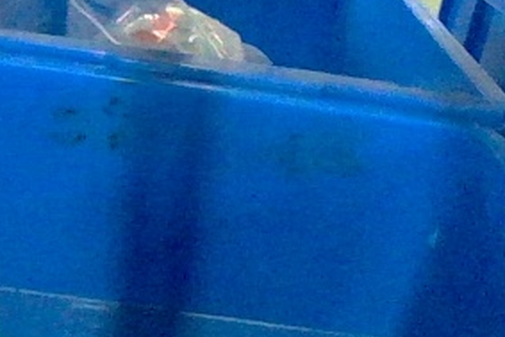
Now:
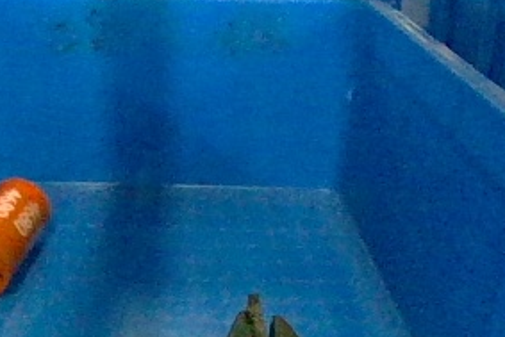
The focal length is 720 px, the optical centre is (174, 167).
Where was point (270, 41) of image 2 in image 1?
[341, 162]
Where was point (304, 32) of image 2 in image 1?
[387, 157]
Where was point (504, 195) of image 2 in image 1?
out of view
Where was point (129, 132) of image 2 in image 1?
[143, 248]
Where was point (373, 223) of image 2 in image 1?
out of view
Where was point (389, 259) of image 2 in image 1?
out of view
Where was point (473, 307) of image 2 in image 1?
out of view
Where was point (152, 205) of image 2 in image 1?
out of view
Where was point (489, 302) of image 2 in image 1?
out of view
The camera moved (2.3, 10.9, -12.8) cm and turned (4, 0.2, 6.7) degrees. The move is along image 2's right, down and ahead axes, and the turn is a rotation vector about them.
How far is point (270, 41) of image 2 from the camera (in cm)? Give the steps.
Same point in image 1: (341, 162)
Lens distortion: small
Corrected for the turn = (341, 162) rotated by (-4, -0.2, -6.7) degrees = (340, 193)
Shift in y = 193 − 41 = 152 px
Pixels from centre = 193 − 167 = 26 px
Depth = (focal length × move down − pixels from centre × move ahead) ÷ shift = (720 × 10.9 − 26 × (-12.8)) ÷ 152 = (7848 − (-332.8)) ÷ 152 = 8180.8 ÷ 152 = 53.8 cm
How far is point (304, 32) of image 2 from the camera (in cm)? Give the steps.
Same point in image 1: (387, 157)
Lens distortion: small
Corrected for the turn = (387, 157) rotated by (-4, -0.2, -6.7) degrees = (385, 183)
Shift in y = 183 − 32 = 151 px
Pixels from centre = 183 − 167 = 16 px
Depth = (focal length × move down − pixels from centre × move ahead) ÷ shift = (720 × 10.9 − 16 × (-12.8)) ÷ 151 = (7848 − (-204.8)) ÷ 151 = 8052.8 ÷ 151 = 53.3 cm
